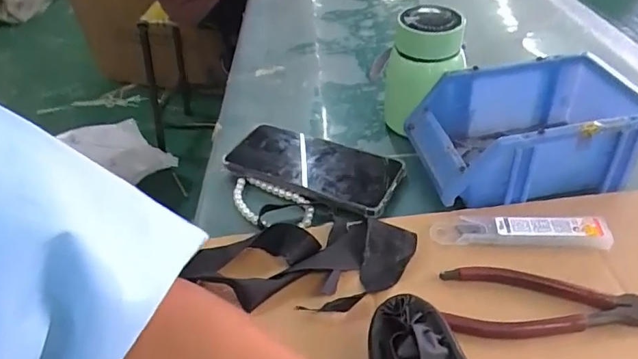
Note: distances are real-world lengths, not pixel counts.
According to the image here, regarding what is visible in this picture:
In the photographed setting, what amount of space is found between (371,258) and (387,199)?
3.01 inches

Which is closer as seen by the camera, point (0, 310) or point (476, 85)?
point (0, 310)

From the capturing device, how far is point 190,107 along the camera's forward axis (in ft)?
7.841

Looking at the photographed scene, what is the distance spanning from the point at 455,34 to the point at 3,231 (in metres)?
0.401

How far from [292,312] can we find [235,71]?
0.428 metres

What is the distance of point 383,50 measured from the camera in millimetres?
708

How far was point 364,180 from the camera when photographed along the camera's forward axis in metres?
0.439

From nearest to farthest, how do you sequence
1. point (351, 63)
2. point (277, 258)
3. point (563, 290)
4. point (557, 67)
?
1. point (563, 290)
2. point (277, 258)
3. point (557, 67)
4. point (351, 63)

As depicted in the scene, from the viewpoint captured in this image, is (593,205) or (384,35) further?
(384,35)

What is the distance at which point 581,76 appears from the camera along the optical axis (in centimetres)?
47.1

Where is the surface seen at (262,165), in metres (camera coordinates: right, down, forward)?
(-0.053, -0.014, 0.454)

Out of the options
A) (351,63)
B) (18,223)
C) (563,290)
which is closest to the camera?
(18,223)

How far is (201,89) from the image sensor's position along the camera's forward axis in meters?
2.248

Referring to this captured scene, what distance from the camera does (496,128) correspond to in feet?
1.669

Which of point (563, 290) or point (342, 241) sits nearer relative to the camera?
point (563, 290)

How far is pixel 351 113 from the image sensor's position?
56.3cm

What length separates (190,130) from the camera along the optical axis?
183.5 cm

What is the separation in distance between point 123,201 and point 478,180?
279 mm

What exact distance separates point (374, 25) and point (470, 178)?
48.7cm

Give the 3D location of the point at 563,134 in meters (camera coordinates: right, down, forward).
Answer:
(0.188, -0.035, 0.371)

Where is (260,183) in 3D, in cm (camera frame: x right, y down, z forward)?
(-5.5, 0.4, 45.2)

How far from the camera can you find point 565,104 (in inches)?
19.36
